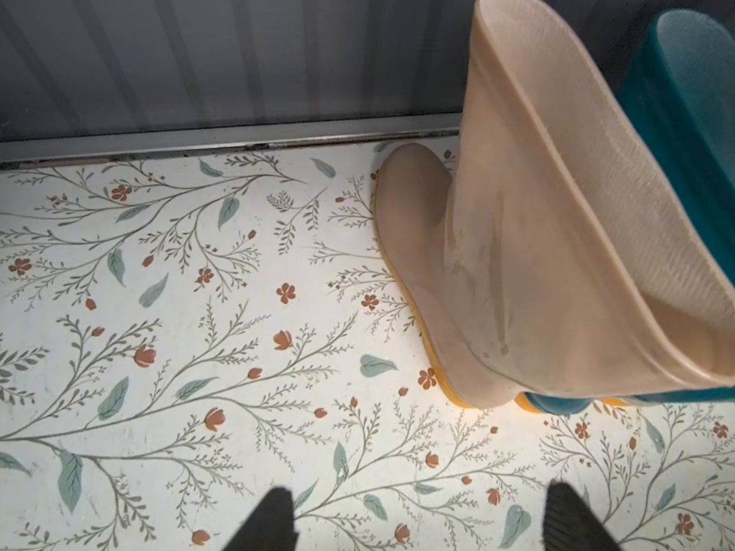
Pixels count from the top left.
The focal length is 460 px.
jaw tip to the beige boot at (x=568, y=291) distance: 11 cm
